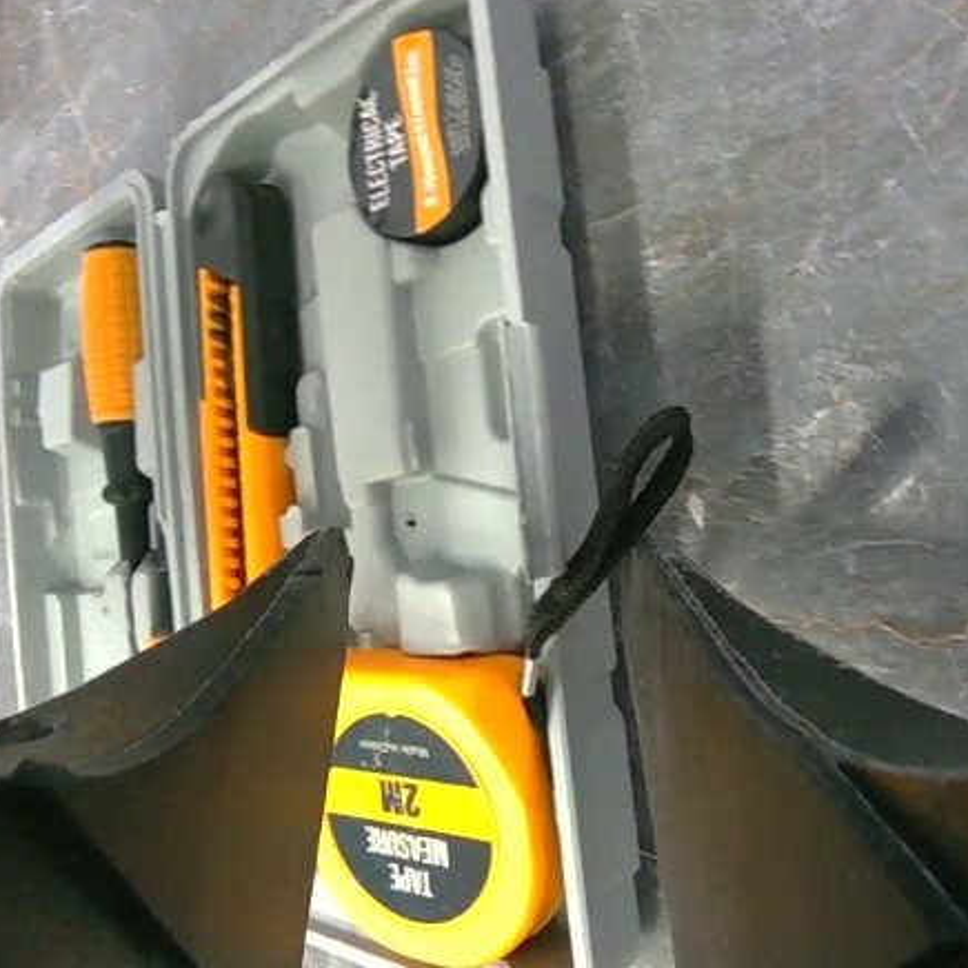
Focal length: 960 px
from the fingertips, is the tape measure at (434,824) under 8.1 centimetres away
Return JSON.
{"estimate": true}
